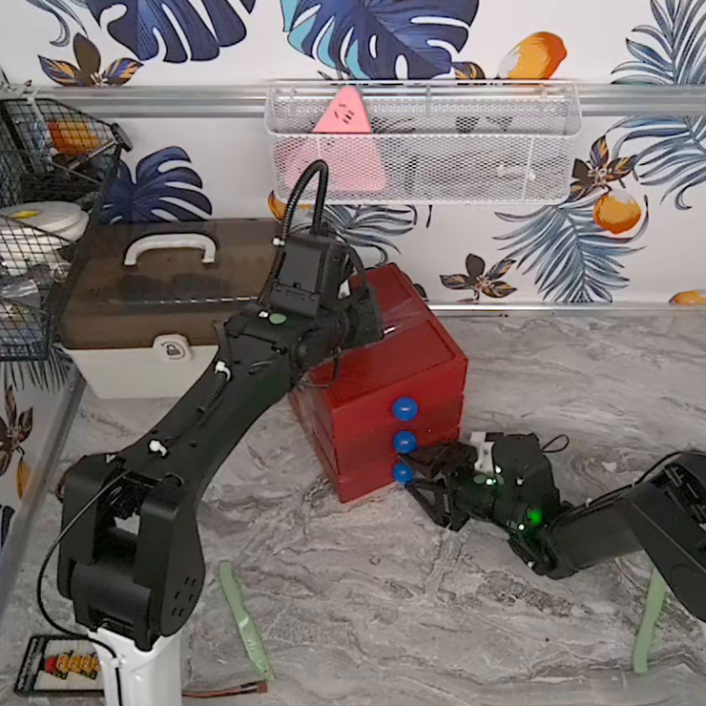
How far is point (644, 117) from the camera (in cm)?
99.6
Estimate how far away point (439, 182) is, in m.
0.915
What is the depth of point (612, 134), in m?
1.017
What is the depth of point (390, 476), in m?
0.981
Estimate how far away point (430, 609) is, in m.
0.909
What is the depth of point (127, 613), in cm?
52.2
